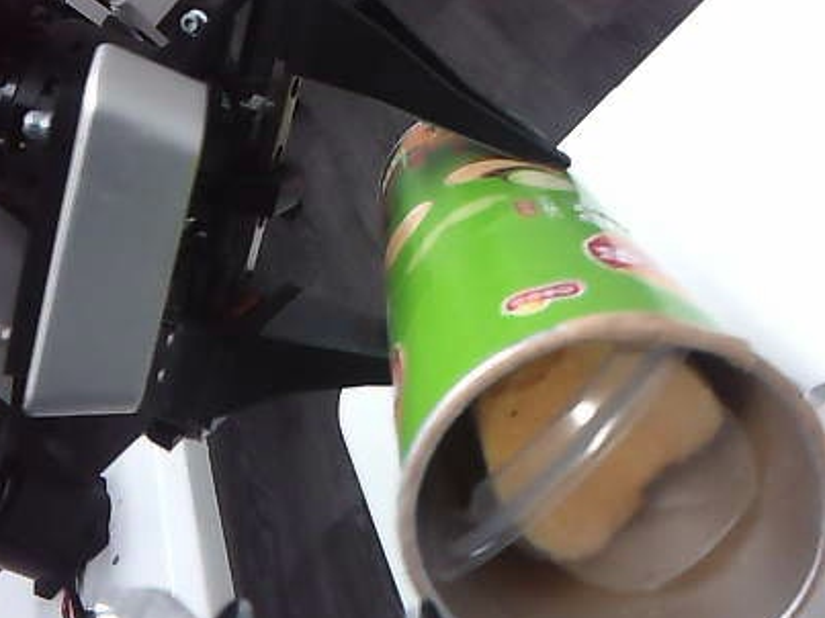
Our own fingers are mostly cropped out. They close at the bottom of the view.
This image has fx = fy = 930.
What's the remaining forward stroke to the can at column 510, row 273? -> 3.2 in forward.
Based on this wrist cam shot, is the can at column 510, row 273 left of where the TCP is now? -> No.
